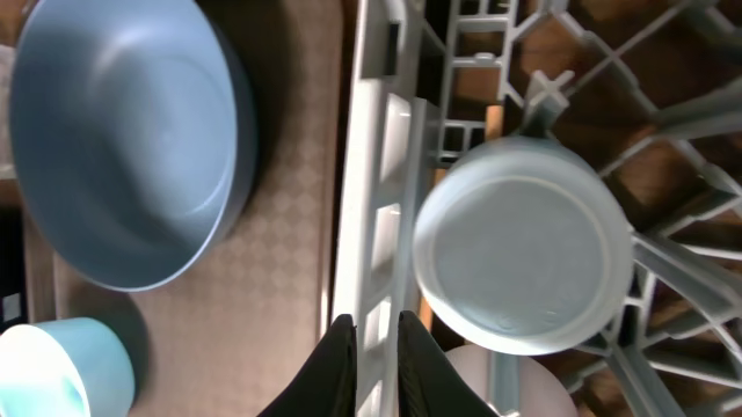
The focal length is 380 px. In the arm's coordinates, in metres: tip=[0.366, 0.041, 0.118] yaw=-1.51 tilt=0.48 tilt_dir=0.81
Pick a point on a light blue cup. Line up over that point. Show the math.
Light blue cup: at (523, 255)
Where the gripper would land: (443, 252)
Gap right in the picture ≈ 0.036 m
Gap up in the picture ≈ 0.022 m
Picture right, in the arm's axes = (cos(yaw), sin(yaw)) = (cos(-1.51), sin(-1.51)) = (0.061, -0.998)
Picture up, in the arm's axes = (-sin(yaw), cos(yaw)) = (0.998, 0.061)
Move = gap right · picture right + gap up · picture up = 0.036 · (0.061, -0.998) + 0.022 · (0.998, 0.061) = (0.024, -0.035) m
Goal = tip + move = (0.366, 0.041) + (0.024, -0.035) = (0.390, 0.006) m
Distance to move = √(0.024² + (-0.035)²) = 0.042 m
Lined up already (within 0.02 m)? 0.042 ≥ 0.02, so no
